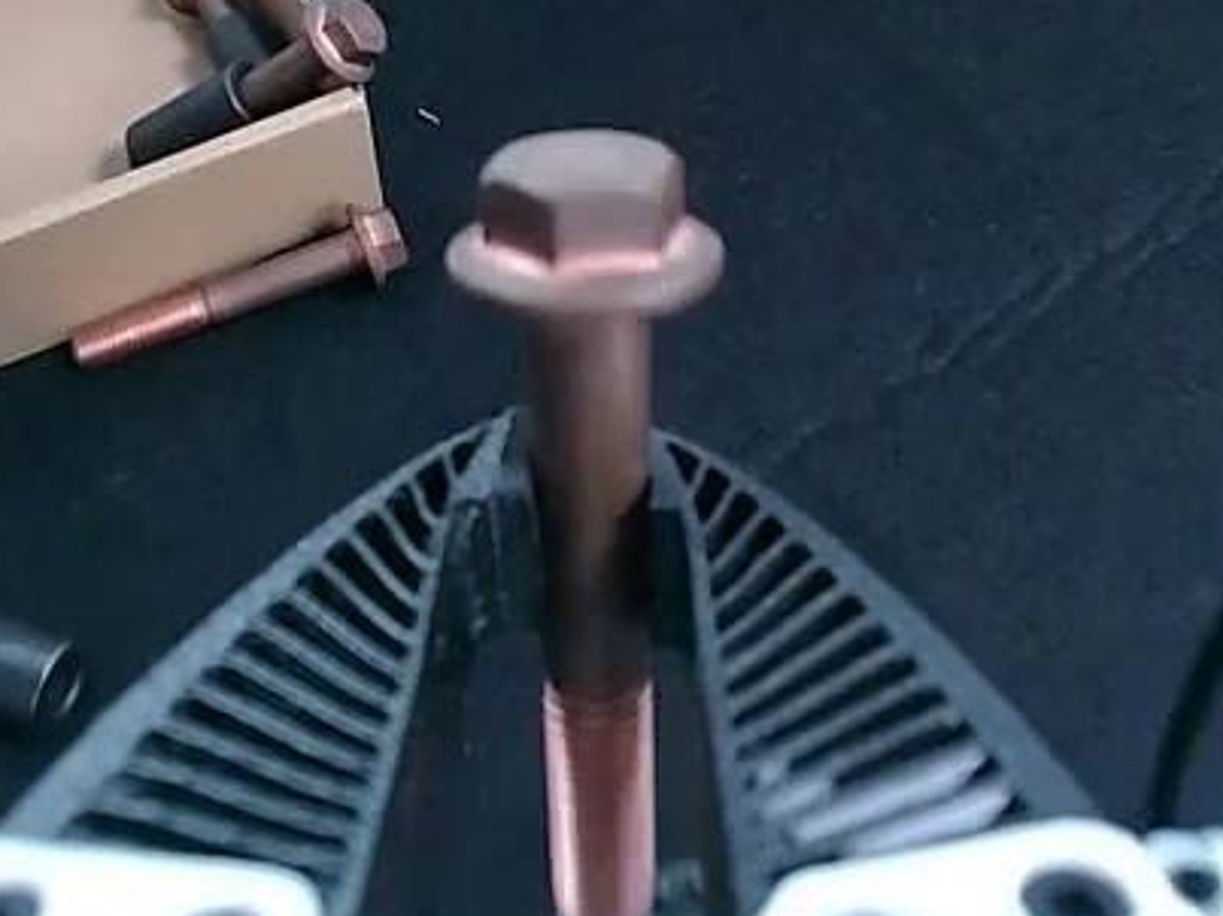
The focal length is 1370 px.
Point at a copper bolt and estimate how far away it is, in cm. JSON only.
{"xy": [365, 247], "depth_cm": 31.1}
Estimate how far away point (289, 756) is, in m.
0.089
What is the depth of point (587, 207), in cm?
11.0
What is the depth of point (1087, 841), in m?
0.077
